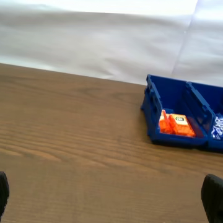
Question: Which way, and how far, should the hand shift sideways to be centered on the distant tray located at column 151, row 106?
Answer: Right 0.084 meters

Question: The distant tray located at column 151, row 106 — how far ahead of the fingertips along the approach axis?
Answer: About 0.310 meters

